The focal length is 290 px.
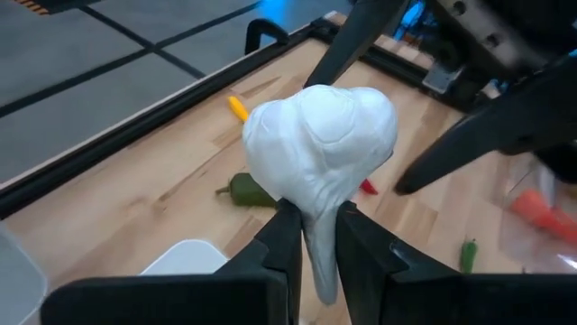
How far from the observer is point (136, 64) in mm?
1883

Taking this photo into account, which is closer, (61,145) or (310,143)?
(310,143)

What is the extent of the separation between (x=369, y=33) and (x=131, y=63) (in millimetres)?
2153

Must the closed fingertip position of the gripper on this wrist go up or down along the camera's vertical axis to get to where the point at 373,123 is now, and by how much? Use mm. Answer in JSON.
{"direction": "up", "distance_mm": 34}

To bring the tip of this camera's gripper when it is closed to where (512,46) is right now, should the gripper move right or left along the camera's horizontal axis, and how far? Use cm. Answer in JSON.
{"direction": "right", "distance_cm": 8.5}

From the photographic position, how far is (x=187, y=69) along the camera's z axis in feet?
6.443

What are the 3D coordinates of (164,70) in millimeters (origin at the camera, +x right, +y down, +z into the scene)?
(-827, -617, 1896)

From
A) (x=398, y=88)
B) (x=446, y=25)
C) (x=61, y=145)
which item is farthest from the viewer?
(x=61, y=145)

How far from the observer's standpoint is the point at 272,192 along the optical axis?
0.105m

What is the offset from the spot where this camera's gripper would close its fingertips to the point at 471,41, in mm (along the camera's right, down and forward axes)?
(75, -78, 28)

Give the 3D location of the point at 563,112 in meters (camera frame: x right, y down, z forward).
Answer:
(0.099, -0.019, 0.105)

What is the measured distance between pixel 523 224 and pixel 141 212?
54.2 cm

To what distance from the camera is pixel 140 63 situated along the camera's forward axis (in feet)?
6.223

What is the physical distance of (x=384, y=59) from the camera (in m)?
0.678

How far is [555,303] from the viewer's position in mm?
35

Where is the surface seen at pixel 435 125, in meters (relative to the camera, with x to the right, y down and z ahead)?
(0.280, -0.079, 0.567)

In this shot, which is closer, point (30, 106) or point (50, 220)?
point (50, 220)

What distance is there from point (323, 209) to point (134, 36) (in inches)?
97.52

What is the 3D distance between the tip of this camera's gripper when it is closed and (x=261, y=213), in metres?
0.270

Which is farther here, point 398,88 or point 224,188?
point 398,88

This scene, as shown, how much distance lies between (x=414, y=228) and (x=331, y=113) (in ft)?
1.161

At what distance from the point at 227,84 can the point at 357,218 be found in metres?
0.482

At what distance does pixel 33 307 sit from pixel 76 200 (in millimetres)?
161

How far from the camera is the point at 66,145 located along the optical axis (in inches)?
54.30

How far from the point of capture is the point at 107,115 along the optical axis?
155.8 centimetres

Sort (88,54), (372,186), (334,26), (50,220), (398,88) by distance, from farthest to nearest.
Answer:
(88,54)
(334,26)
(398,88)
(372,186)
(50,220)

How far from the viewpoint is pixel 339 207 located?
10.0cm
